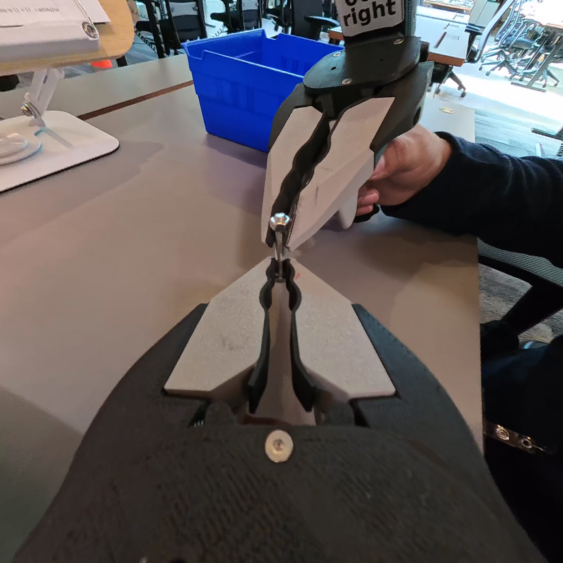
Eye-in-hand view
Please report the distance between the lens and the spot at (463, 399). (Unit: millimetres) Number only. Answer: 173
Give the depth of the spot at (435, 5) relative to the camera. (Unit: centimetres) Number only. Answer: 406.2
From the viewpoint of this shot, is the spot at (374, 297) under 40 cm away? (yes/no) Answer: yes
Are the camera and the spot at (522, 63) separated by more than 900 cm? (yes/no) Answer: no
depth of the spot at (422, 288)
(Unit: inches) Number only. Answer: 9.2
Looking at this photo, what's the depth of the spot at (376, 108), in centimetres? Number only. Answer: 13.1
